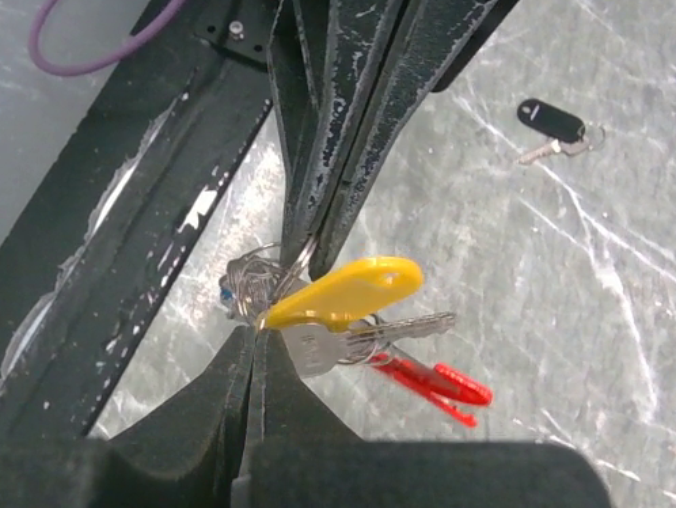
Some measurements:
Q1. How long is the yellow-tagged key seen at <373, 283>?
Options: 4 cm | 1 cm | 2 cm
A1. 4 cm

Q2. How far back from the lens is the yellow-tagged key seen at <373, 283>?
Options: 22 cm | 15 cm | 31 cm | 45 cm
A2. 15 cm

